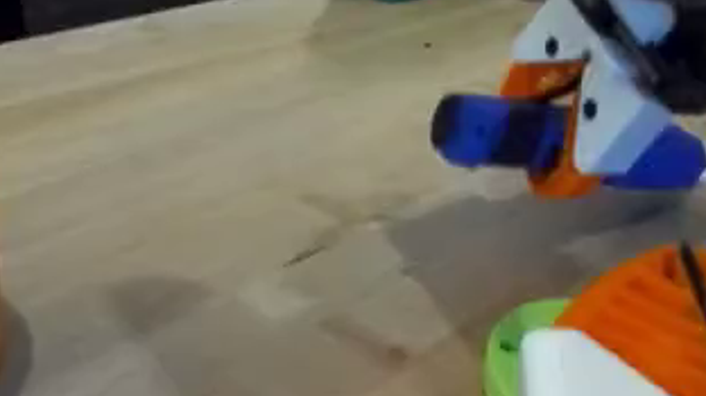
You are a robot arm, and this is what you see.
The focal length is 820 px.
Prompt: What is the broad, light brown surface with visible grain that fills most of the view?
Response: A wooden tabletop

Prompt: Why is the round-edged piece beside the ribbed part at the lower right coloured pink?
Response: The round-edged piece beside the ribbed part is bright green, not pink.

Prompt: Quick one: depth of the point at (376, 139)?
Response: 554 millimetres.

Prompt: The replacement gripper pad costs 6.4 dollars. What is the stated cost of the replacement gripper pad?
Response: 6.4 dollars

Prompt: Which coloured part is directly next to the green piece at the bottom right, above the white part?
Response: The orange ribbed part

